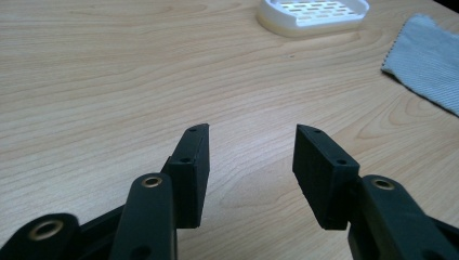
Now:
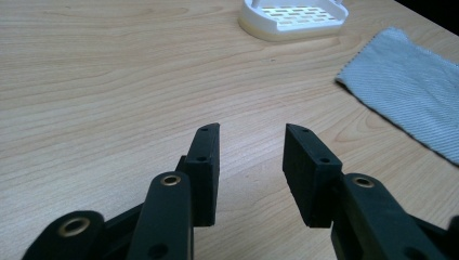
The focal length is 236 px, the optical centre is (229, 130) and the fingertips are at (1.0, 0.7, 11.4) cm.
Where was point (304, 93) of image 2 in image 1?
[324, 89]
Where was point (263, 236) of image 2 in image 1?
[287, 231]
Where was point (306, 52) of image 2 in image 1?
[326, 48]
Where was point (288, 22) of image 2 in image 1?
[307, 17]
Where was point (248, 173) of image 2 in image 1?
[271, 169]
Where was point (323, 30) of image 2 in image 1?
[343, 25]
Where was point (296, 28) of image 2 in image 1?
[315, 23]
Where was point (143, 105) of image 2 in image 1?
[166, 101]
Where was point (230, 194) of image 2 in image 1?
[253, 189]
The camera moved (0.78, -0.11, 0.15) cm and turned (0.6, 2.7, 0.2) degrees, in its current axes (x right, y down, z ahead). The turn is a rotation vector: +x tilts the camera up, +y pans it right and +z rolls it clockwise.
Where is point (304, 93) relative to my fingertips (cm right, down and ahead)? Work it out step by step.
Match in image 1: (324, 89)
Lens distortion: small
Corrected for the turn = (324, 89) rotated by (-0.6, -2.7, -0.2) degrees = (311, 92)
Disparity in x = 311 - 304 = 7 px, too small to triangulate
Depth by eye ~ 22.8 cm
Right of the camera = (x - centre x) * depth / focal length = (304 - 229) * 22.8 / 236 = 7.2 cm
Down from the camera = (y - centre y) * depth / focal length = (93 - 130) * 22.8 / 236 = -3.6 cm
Offset = (right, down, depth) - fingertips = (7.2, -3.6, 22.8) - (1.0, 0.7, 11.4) = (6.2, -4.3, 11.4) cm
Between the fingers? no
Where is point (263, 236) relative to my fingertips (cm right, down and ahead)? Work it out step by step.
Match in image 1: (287, 231)
Lens distortion: small
Corrected for the turn = (287, 231) rotated by (-0.6, -2.7, -0.2) degrees = (276, 233)
Disparity in x = 276 - 263 = 13 px
Pixels from centre = 276 - 229 = 47 px
Depth = (focal length * move right - pixels from centre * move ahead) / disparity = (236 * 0.78 - 47 * 0.15) / 13 = (184.08 - 7.05) / 13 = 177.03 / 13 = 13.6 cm
Right of the camera = (x - centre x) * depth / focal length = (263 - 229) * 13.6 / 236 = 2.0 cm
Down from the camera = (y - centre y) * depth / focal length = (236 - 130) * 13.6 / 236 = 6.1 cm
Offset = (right, down, depth) - fingertips = (2.0, 6.1, 13.6) - (1.0, 0.7, 11.4) = (1.0, 5.4, 2.2) cm
Between the fingers? no
